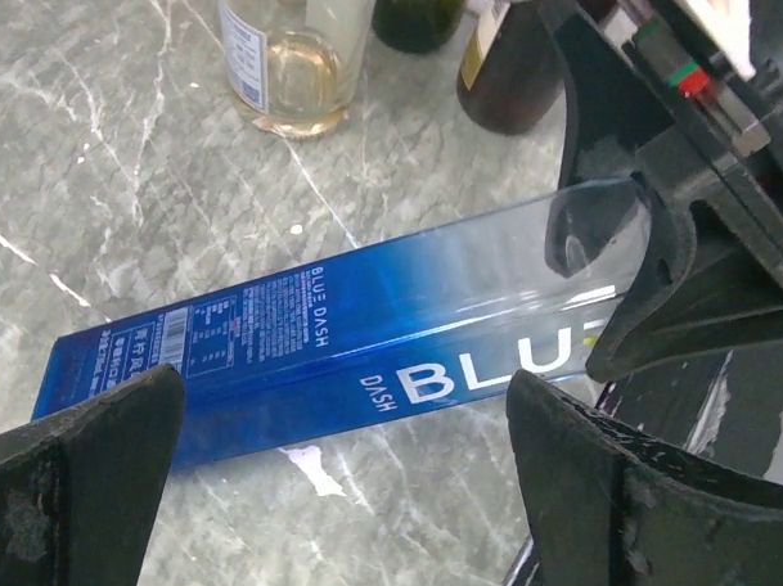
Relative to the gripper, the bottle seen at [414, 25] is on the right.
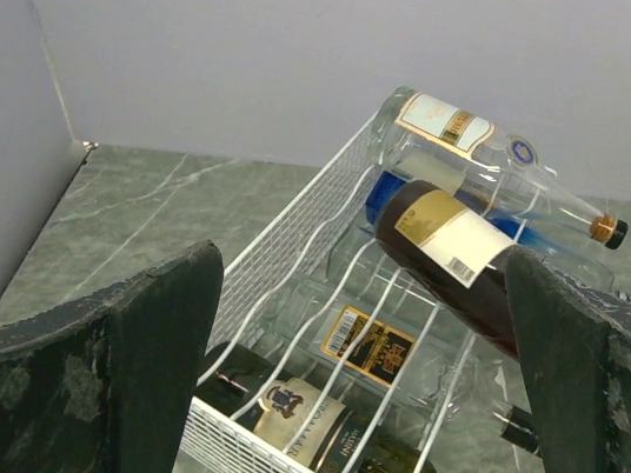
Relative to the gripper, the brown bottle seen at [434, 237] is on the right.
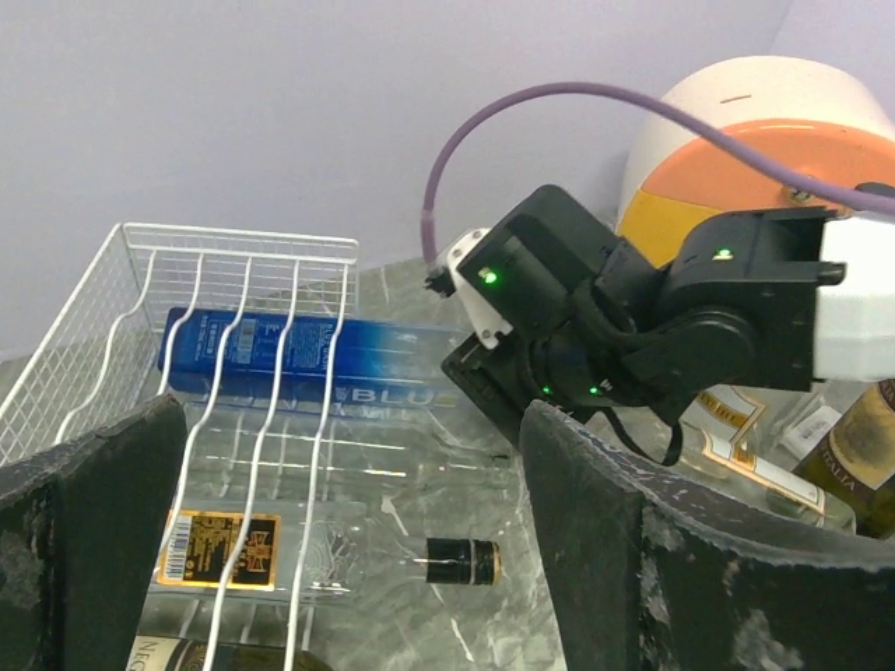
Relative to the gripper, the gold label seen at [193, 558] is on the left.
